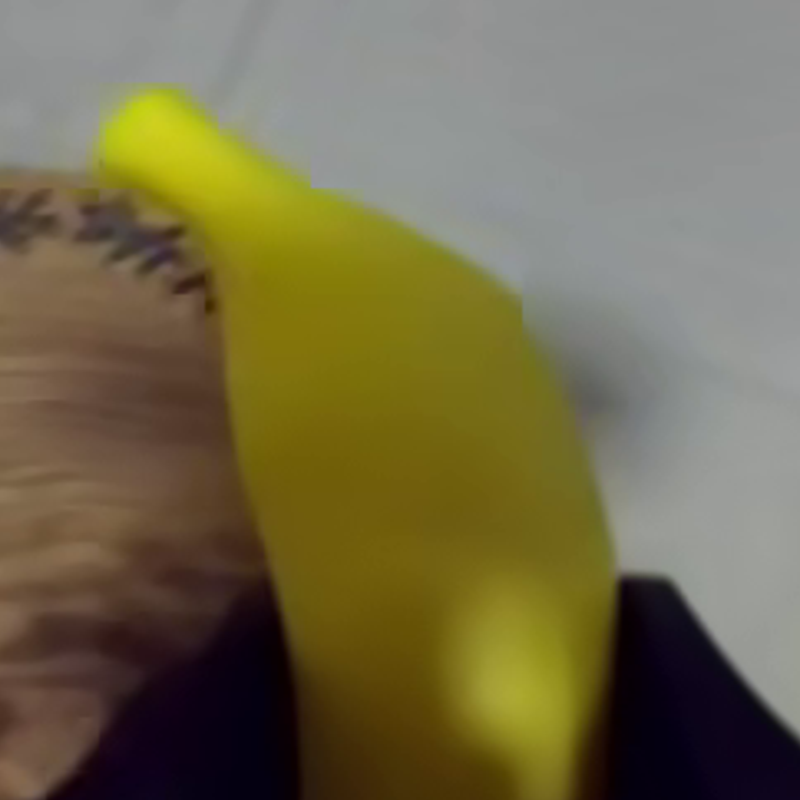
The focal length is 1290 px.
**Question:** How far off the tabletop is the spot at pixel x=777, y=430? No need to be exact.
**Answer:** 0 in

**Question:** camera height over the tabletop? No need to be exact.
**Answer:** 15 in

